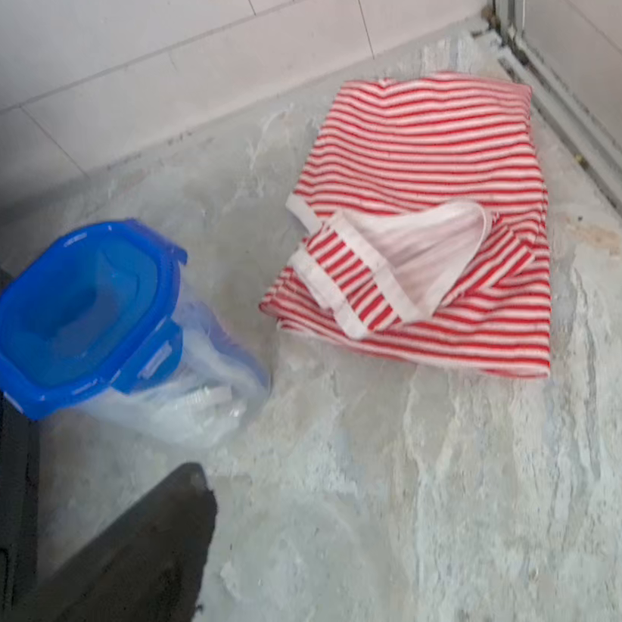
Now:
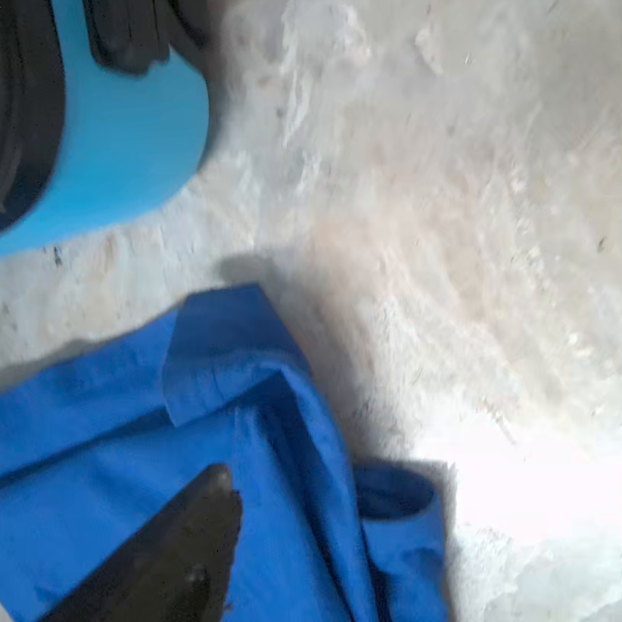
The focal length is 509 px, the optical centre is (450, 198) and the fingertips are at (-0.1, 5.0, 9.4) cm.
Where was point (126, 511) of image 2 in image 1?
out of view
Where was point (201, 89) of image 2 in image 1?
out of view
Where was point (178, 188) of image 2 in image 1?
out of view
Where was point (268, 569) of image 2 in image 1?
out of view
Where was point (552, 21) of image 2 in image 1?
[316, 543]
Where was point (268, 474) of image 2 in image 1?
out of view
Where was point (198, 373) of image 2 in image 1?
out of view
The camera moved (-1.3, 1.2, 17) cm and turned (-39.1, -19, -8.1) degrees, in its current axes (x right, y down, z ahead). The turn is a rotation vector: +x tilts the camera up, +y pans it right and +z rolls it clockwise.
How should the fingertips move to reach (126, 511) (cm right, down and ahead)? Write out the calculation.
In image 1: out of view, so can't triangulate
Estimated depth ~ 26.0 cm
Right of the camera ~ -16.6 cm
Down from the camera ~ 14.9 cm
Offset = (right, down, depth) - fingertips = (-16.6, 14.9, 26.0) - (-0.1, 5.0, 9.4) = (-16.5, 9.9, 16.6) cm
Between the fingers? no
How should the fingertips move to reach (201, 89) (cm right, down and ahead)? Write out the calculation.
In image 1: out of view, so can't triangulate
Estimated depth ~ 23.5 cm
Right of the camera ~ -11.5 cm
Down from the camera ~ -4.7 cm
Offset = (right, down, depth) - fingertips = (-11.5, -4.7, 23.5) - (-0.1, 5.0, 9.4) = (-11.4, -9.7, 14.1) cm
Between the fingers? no
